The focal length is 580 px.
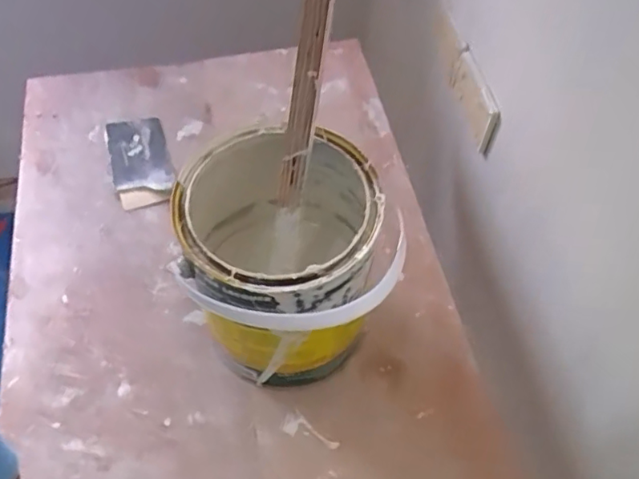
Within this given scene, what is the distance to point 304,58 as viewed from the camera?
45.4 cm

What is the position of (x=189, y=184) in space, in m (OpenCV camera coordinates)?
(-0.105, -0.044, 0.471)

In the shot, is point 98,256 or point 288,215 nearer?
point 288,215

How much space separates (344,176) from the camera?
528mm

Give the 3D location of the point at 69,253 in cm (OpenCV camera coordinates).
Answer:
(-28.5, 1.6, 66.6)

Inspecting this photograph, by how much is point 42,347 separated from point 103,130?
0.303 m

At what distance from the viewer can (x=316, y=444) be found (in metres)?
0.556

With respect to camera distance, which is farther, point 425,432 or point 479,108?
point 479,108

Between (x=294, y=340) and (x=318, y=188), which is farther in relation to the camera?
(x=318, y=188)

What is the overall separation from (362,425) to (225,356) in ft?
0.500

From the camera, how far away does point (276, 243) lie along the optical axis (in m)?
0.517

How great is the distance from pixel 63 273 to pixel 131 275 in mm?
75

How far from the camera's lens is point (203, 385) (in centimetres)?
57.8

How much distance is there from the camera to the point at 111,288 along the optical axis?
0.637 meters

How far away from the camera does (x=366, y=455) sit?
1.803 feet

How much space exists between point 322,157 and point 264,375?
211mm

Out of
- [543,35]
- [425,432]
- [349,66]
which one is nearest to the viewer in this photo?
[425,432]

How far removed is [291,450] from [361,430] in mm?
70

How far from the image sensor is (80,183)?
27.86 inches

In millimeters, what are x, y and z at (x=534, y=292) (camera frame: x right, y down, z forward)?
(364, 90, 988)

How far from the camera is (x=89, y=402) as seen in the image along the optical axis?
57.2cm

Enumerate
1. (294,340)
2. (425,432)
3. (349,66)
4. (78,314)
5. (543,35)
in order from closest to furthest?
(294,340), (425,432), (78,314), (543,35), (349,66)

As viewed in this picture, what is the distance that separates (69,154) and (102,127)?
0.059m
